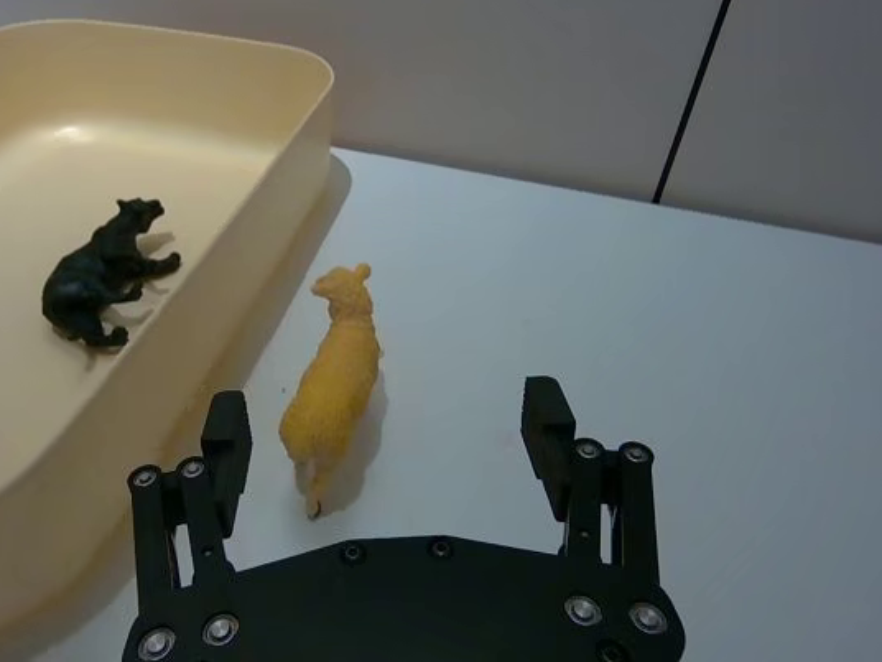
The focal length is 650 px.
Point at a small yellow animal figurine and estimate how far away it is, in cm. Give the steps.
Pixel: (334, 379)
Edges: (306, 500), (361, 264)
Span in pixels = √((361 − 306)² + (500 − 264)²) = 242 px
Real span ≈ 10.1 cm
Depth = focal length × real span ÷ span in pixels = 650 × 10.1 ÷ 242 = 27.1 cm
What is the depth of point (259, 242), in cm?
32.1
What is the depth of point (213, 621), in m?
0.105
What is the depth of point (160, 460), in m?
0.269
